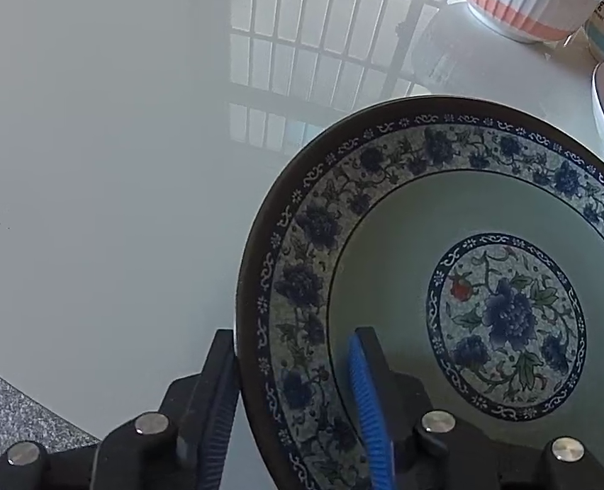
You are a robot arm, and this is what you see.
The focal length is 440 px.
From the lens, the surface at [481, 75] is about 219 mm away.
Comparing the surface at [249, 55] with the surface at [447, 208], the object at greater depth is the surface at [249, 55].
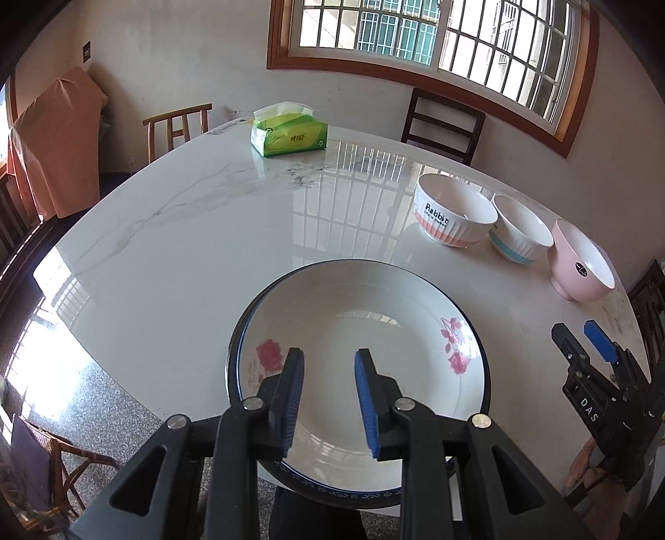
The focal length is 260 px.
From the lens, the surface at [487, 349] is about 208 mm away.
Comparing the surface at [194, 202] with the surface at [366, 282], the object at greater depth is the surface at [194, 202].
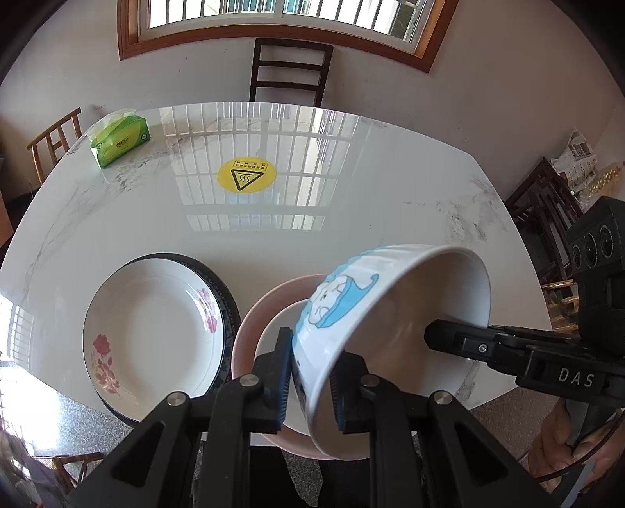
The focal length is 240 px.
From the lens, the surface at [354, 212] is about 351 mm away.
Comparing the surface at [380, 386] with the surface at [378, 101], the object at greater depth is the surface at [378, 101].
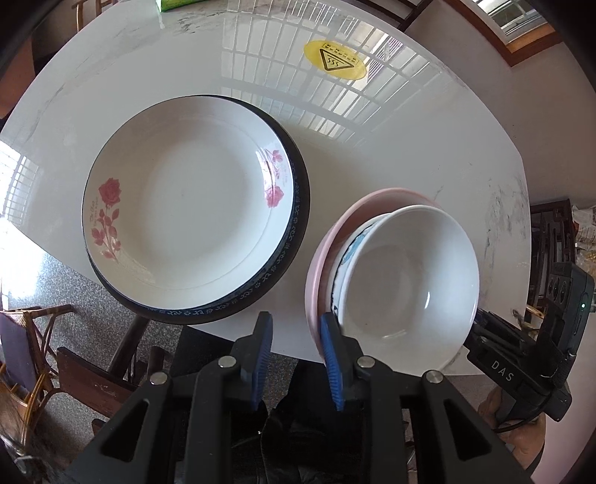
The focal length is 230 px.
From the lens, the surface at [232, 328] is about 178 mm away.
